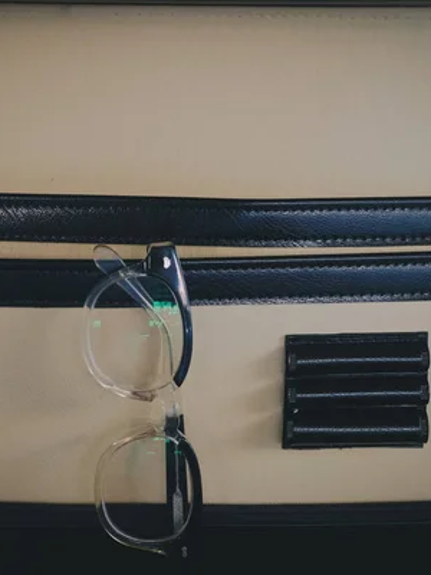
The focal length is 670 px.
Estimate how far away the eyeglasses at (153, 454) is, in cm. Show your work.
Edge pixels: (148, 245), (168, 555)
Physical size ~ 14.4 cm
Apparent size = sqrt((168 - 148)**2 + (555 - 245)**2) = 311 px
Distance = focal length * physical size / apparent size = 670 * 14.4 / 311 = 31.0 cm
